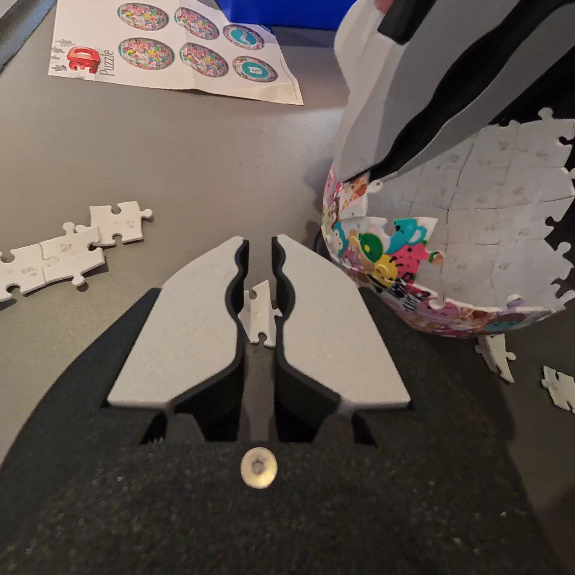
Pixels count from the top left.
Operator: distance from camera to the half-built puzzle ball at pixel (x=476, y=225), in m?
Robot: Depth: 0.205 meters.
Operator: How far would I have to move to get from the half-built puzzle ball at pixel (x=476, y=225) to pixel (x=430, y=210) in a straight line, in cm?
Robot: Just about 3.0 centimeters.
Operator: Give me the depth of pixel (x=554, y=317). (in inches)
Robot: Maybe 10.7 inches.
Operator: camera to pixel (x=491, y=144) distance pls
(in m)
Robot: About 0.183 meters from the camera.
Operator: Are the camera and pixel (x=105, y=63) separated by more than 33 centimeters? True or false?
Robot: false
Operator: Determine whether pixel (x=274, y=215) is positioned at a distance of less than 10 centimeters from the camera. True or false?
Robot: false
